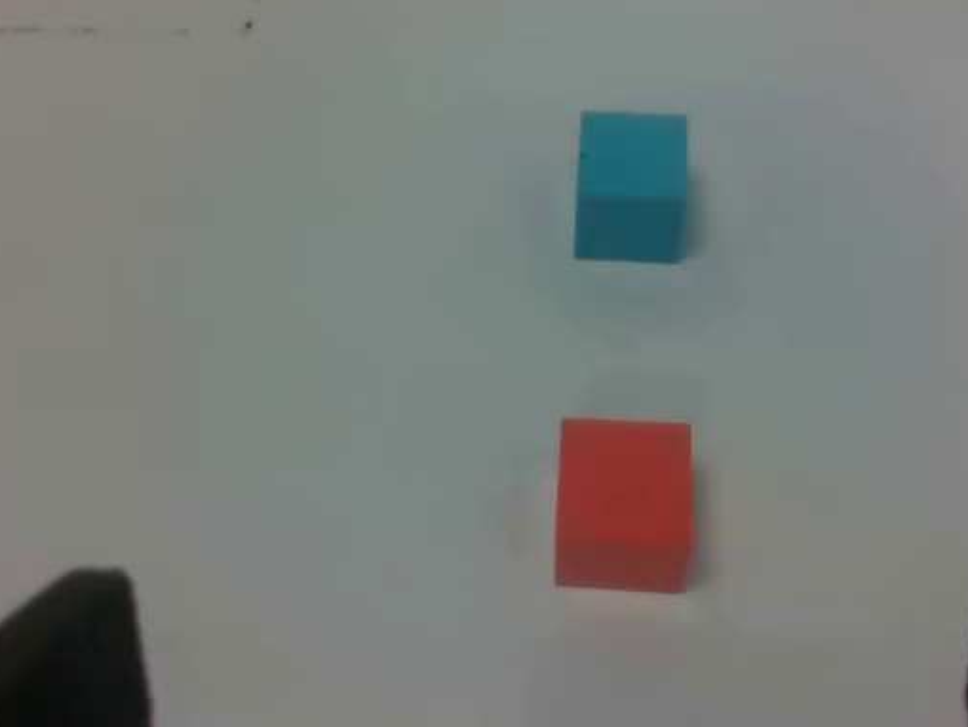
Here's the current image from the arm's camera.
> Counting pixel rows from the top of the image, which of the cyan cube seen at (x=632, y=183) or the red cube seen at (x=624, y=501) has the higher row index?
the red cube
> Turn the image upside down: which of the cyan cube seen at (x=632, y=183) or the red cube seen at (x=624, y=501) would now appear higher?
the red cube
